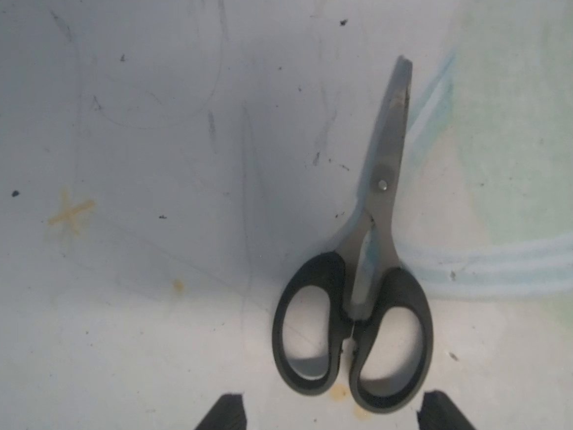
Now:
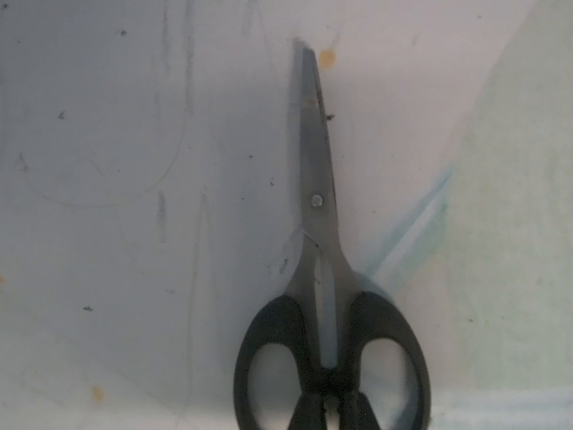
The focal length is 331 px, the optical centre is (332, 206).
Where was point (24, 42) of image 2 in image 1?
[85, 0]
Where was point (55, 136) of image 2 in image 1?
[119, 76]
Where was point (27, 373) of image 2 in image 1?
[121, 275]
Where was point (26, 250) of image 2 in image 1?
[109, 175]
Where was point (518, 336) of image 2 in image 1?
[525, 192]
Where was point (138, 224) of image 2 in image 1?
[194, 141]
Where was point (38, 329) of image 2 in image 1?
[126, 238]
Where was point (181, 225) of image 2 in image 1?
[229, 136]
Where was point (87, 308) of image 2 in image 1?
[161, 216]
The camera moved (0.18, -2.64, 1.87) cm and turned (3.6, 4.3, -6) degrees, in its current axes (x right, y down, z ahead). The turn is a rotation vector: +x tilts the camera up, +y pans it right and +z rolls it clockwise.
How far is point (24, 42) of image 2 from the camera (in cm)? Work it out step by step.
Match in image 1: (85, 0)
Lens distortion: small, but non-square pixels can throw off triangulation
Depth by eye: about 10.4 cm
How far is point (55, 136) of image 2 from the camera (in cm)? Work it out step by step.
Match in image 1: (119, 76)
Lens distortion: small, but non-square pixels can throw off triangulation
Depth by eye: about 10.4 cm
